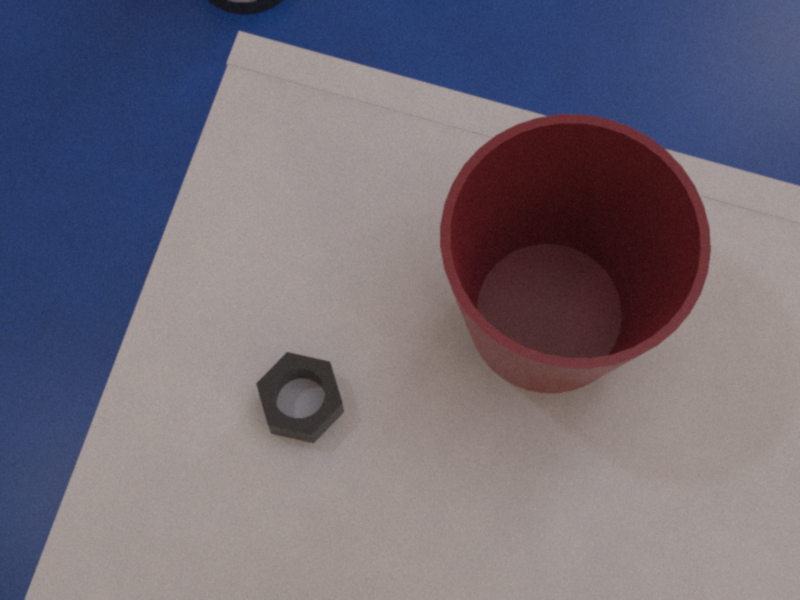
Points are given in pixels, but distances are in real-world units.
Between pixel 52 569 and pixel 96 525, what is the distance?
0.020 meters

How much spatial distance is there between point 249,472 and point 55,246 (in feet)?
1.177

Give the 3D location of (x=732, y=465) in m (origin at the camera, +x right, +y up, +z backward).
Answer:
(0.111, -0.055, -0.470)

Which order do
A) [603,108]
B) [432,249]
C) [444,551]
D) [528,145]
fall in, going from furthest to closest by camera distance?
[603,108] → [432,249] → [444,551] → [528,145]

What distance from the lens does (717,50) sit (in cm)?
82.4

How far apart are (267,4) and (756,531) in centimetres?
48.2

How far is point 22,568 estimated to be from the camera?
73.2 cm

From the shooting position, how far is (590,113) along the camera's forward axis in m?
0.811

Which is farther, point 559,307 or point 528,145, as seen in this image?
point 559,307

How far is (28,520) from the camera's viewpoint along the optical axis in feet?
2.425

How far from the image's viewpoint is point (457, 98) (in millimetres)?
510

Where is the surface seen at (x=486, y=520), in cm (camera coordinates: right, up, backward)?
(2.9, -7.3, -46.4)

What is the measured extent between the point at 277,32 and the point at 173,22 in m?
0.062

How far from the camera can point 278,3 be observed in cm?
83.1

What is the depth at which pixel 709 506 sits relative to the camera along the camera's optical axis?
1.527ft

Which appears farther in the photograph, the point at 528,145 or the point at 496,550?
the point at 496,550

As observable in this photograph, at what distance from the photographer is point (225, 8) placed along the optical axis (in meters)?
0.827

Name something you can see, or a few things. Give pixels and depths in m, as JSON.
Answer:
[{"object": "cup", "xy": [572, 249], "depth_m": 0.489}]
